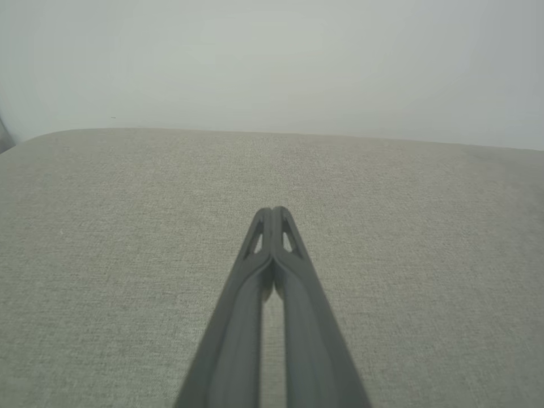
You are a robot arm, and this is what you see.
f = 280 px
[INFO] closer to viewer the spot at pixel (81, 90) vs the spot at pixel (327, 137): The spot at pixel (327, 137).
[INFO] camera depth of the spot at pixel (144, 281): 216 mm.
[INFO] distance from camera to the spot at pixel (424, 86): 602 mm.
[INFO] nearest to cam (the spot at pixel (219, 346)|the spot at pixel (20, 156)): The spot at pixel (219, 346).
